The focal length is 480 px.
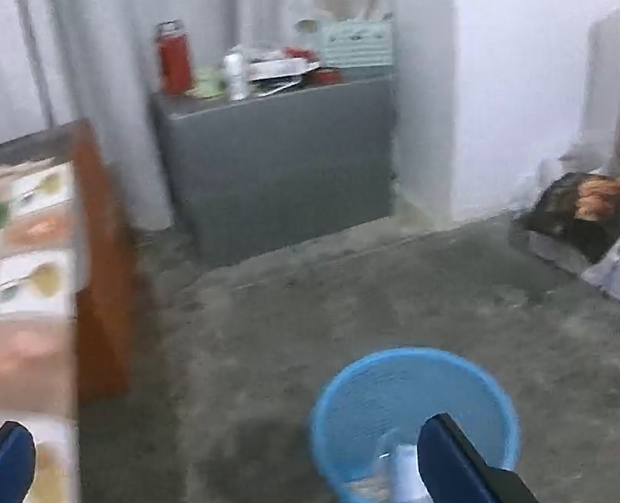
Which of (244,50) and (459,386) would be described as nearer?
(459,386)

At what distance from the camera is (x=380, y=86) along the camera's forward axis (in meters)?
1.135

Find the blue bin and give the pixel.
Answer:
(414, 448)

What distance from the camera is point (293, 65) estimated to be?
43.31 inches

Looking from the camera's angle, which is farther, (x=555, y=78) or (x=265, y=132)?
(x=555, y=78)

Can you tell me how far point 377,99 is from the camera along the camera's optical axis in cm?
115.1

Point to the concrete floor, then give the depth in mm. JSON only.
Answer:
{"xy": [576, 402], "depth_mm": 789}

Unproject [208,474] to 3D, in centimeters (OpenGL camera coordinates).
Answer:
(-15.7, -36.6, -70.8)

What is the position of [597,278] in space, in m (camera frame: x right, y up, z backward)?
(0.735, -0.050, -1.046)

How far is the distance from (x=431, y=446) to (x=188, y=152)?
98.2 centimetres

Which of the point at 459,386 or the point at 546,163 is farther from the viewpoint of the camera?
the point at 546,163

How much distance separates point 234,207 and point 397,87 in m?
0.611

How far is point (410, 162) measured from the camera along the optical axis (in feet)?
4.540

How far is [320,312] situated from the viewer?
3.416ft

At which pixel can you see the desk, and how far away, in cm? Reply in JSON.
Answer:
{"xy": [12, 340], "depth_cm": 30.3}

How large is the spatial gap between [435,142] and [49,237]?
41.91 inches

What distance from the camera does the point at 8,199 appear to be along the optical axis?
0.499 metres

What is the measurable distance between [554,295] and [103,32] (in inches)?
49.16

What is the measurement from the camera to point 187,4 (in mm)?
1132

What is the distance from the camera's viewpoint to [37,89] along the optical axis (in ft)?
3.117
